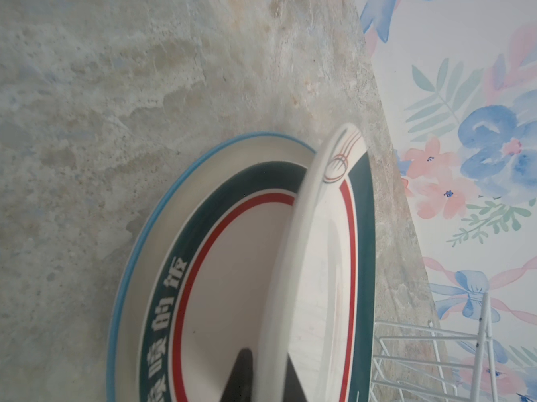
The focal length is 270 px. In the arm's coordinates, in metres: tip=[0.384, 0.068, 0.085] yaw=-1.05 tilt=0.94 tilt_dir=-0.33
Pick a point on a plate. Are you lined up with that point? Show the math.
Plate: pixel (194, 286)
Where the gripper would land if it went straight down: (163, 320)
Gap right in the image ≈ -0.005 m (as if seen from straight overhead; perspective puts the point's pixel right of the landing spot)
Gap up in the image ≈ 0.021 m
Image right, in the arm's axes = (cos(yaw), sin(yaw)) = (cos(-1.05), sin(-1.05)) = (0.498, -0.867)
Image up, in the arm's axes = (-sin(yaw), cos(yaw)) = (0.867, 0.498)
Move = gap right × image right + gap up × image up = -0.005 × (0.498, -0.867) + 0.021 × (0.867, 0.498) = (0.016, 0.015) m
Target = tip + move = (0.384, 0.068) + (0.016, 0.015) = (0.400, 0.083) m
Distance to move = √(0.016² + 0.015²) = 0.022 m
Lined up (within 0.02 m)? 0.022 ≥ 0.02, so no
